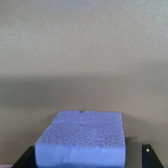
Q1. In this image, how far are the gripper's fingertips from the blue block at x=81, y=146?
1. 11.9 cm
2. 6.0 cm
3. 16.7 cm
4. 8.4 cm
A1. 2

